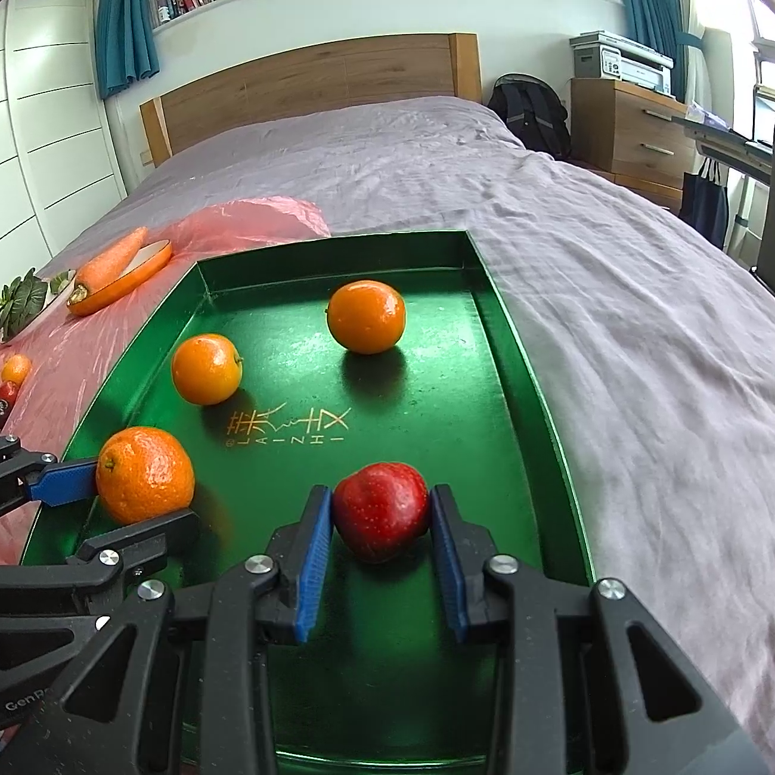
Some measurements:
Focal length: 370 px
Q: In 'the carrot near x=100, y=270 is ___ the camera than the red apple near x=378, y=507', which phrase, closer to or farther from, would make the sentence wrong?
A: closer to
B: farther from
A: A
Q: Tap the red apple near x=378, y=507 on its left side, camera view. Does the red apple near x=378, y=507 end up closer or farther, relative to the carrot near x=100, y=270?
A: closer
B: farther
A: B
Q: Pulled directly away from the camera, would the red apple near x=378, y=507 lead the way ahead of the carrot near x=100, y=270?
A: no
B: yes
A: A
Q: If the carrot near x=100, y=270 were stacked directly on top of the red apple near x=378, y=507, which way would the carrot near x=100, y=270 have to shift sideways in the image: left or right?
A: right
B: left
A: A
